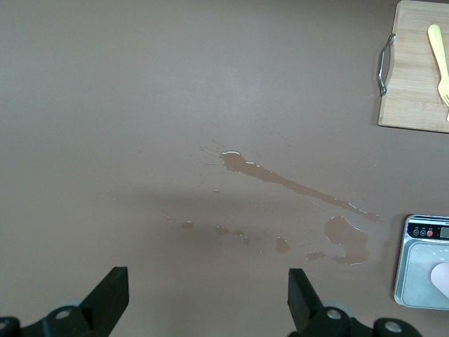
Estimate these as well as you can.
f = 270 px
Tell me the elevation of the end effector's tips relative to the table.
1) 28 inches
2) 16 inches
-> 2)
